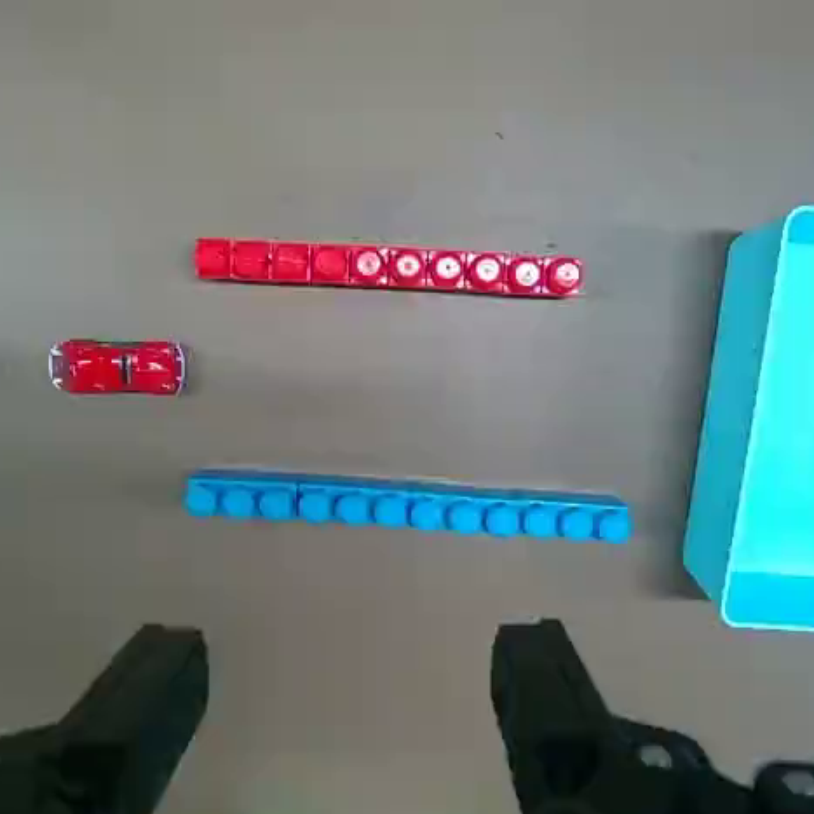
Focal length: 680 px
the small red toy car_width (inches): 1.7
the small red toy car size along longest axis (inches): 4.8
